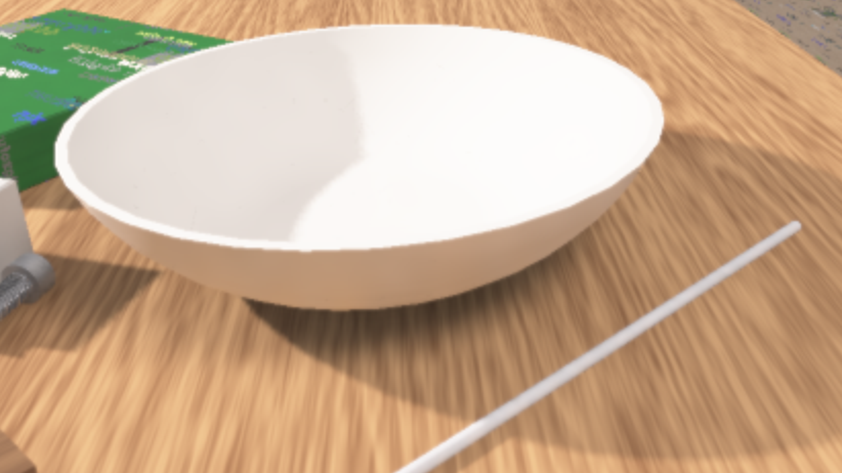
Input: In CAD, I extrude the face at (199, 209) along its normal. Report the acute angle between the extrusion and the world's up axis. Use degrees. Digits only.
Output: 31
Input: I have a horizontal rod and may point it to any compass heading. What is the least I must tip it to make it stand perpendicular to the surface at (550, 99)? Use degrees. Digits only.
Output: 36
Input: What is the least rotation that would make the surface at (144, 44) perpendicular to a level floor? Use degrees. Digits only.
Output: 90
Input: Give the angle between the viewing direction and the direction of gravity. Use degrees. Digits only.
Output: 61
